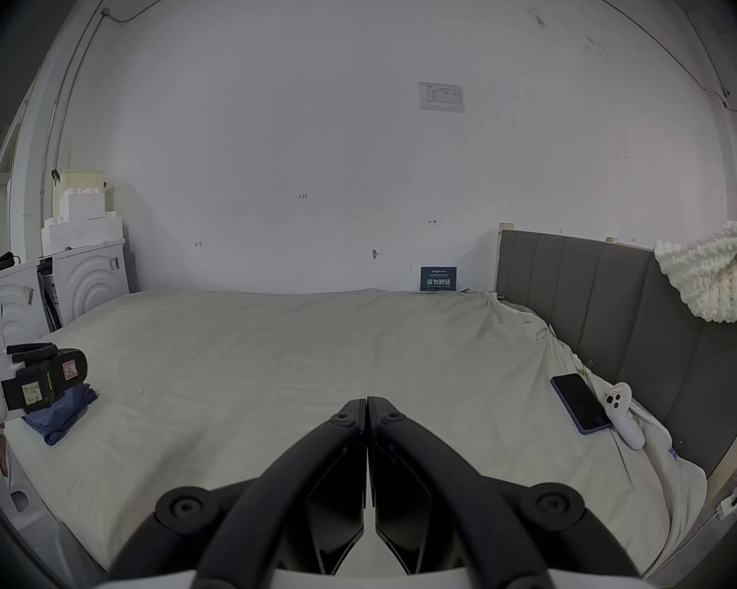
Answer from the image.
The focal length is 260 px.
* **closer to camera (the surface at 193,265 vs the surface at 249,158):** the surface at 249,158
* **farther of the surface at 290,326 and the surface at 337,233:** the surface at 337,233
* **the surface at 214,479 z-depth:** 26.4 cm
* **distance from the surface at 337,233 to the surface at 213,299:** 65.5 cm
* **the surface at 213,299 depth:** 104.6 cm
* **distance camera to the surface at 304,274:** 123.8 cm
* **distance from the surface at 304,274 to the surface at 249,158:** 66.3 cm
